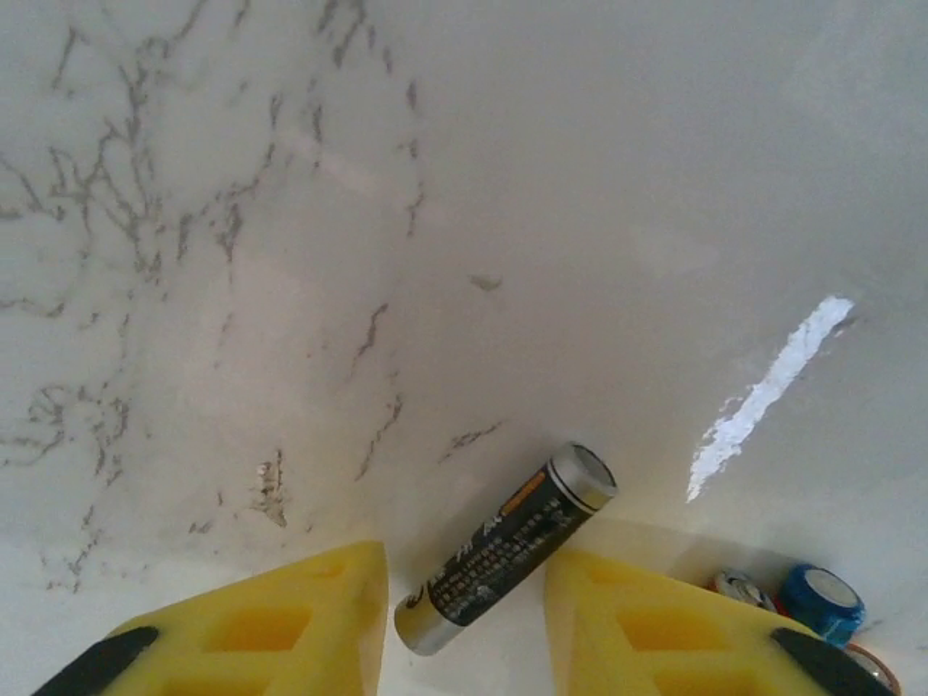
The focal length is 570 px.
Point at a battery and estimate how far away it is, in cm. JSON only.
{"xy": [574, 485], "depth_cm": 7.7}
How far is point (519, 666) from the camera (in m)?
0.102
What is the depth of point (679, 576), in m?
0.091
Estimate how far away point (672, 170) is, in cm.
6.8
